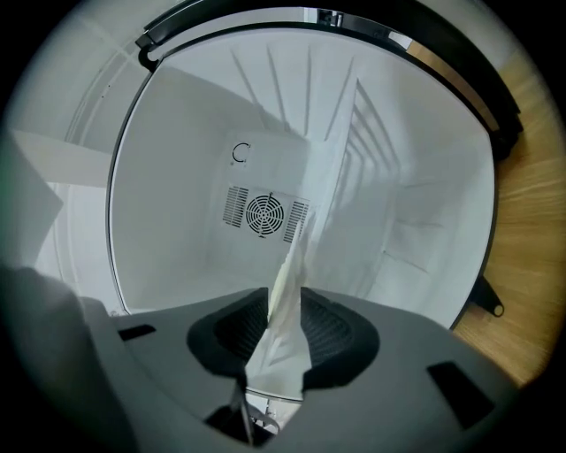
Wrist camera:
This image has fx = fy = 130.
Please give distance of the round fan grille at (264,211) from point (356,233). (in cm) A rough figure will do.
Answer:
20 cm
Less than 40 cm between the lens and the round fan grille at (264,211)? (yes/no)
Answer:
yes
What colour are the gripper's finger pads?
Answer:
The gripper's finger pads are black.
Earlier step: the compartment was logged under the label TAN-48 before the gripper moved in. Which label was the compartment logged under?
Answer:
TAN-48
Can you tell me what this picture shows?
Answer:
A gripper with black fingers is pointed into a white, box-like compartment with ribbed walls, a white divider and a round vent at the far end, with a wood-look surface off to the right.
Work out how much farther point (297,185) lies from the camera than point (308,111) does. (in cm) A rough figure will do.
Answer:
10 cm
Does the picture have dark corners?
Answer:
Yes, the corners fade to black around the wide, rounded view.
